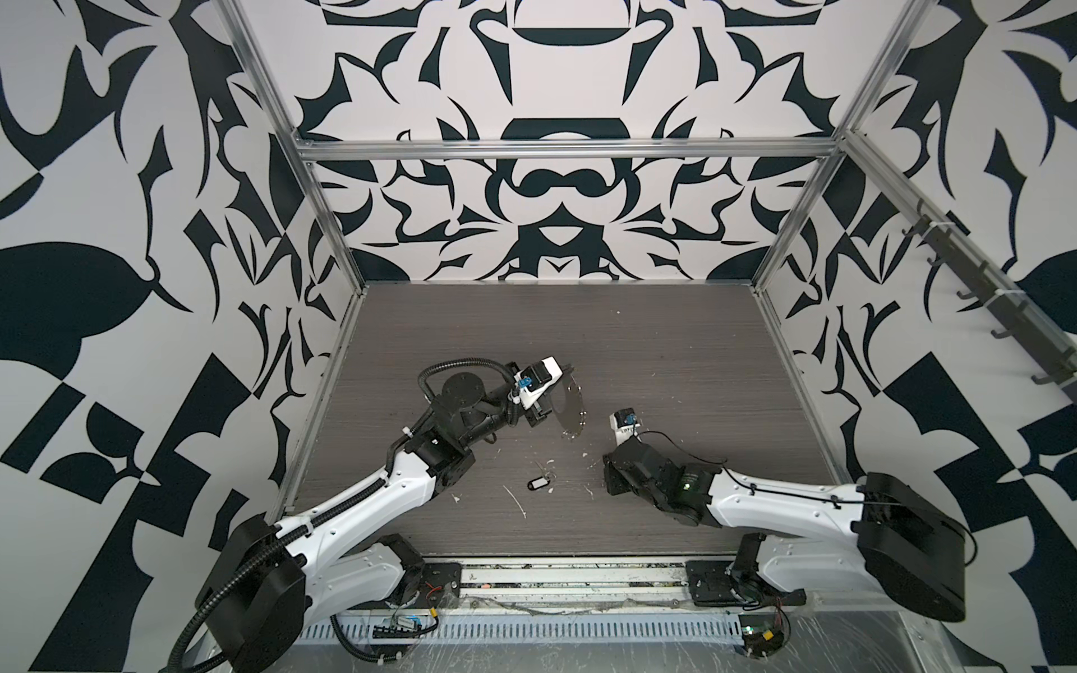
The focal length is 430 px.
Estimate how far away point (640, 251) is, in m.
1.210
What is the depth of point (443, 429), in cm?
60.5
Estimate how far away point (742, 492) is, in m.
0.558
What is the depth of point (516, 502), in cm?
85.2
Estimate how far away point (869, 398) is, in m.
0.876
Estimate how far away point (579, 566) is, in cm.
78.6
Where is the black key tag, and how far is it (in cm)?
(537, 483), 87.5 cm
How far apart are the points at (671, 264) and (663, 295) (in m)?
0.098
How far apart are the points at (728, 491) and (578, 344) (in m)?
0.594
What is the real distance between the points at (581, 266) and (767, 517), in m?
0.850
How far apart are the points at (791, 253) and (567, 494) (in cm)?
88.1
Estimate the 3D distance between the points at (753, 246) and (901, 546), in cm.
91.7
